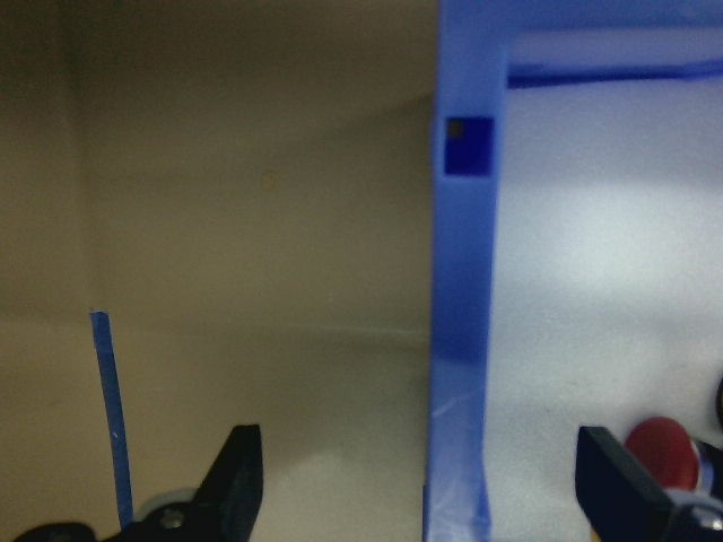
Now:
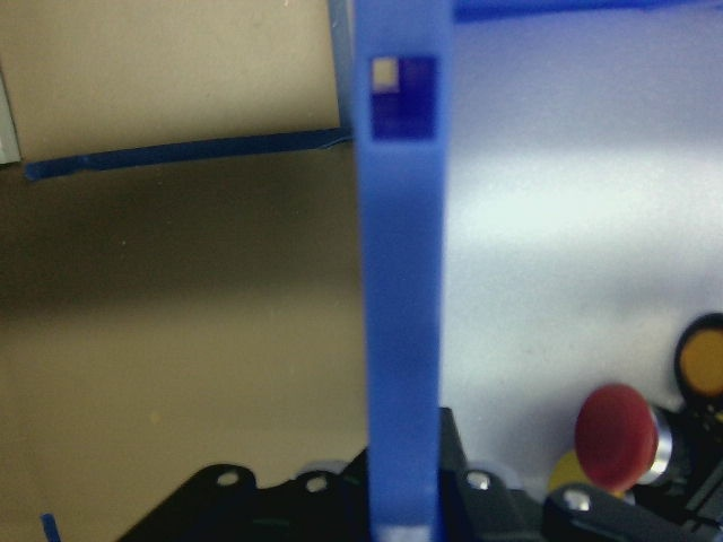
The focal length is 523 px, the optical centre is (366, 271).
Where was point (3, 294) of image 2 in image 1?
out of view
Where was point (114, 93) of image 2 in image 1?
out of view
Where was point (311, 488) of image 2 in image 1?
on the gripper
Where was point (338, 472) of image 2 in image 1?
on the gripper
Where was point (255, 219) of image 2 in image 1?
out of view
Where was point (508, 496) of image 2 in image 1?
on the gripper
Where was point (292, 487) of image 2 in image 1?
on the gripper
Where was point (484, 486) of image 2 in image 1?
on the gripper
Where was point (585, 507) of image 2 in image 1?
on the gripper
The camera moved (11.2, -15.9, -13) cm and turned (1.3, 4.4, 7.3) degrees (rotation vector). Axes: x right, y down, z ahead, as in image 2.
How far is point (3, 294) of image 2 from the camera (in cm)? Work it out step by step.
Match in image 1: out of view, so can't triangulate
Estimated depth ≈ 32.8 cm
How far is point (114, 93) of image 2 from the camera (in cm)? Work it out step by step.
Match in image 1: out of view, so can't triangulate
Estimated depth ≈ 29.5 cm
